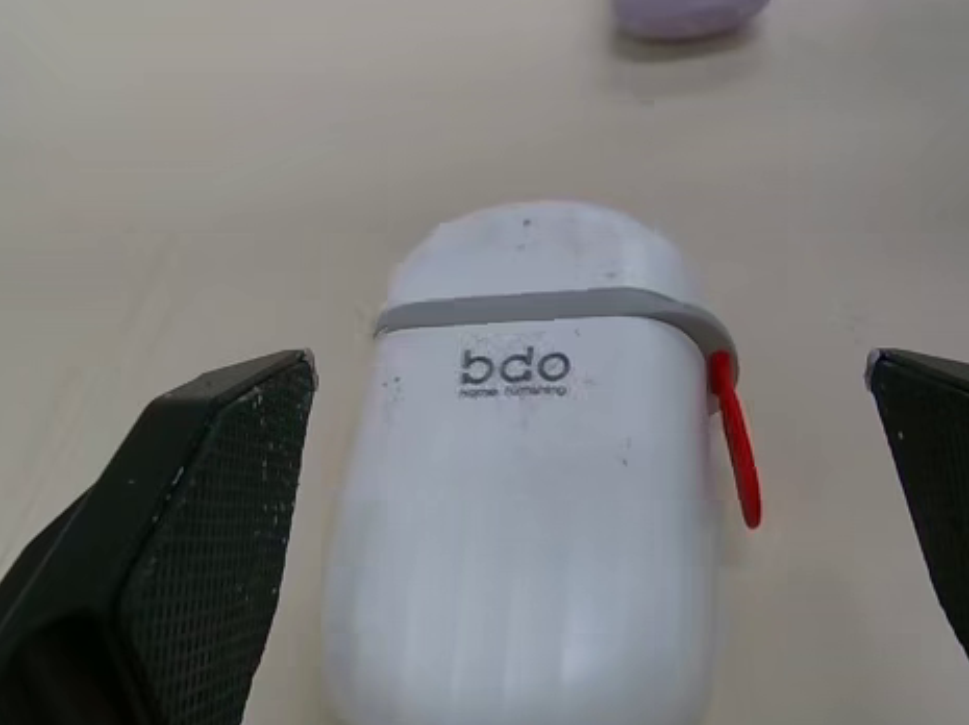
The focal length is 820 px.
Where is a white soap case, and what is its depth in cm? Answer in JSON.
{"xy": [517, 619], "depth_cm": 11.4}
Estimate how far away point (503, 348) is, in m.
0.14
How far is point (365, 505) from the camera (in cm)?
13.4
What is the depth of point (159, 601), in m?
0.06
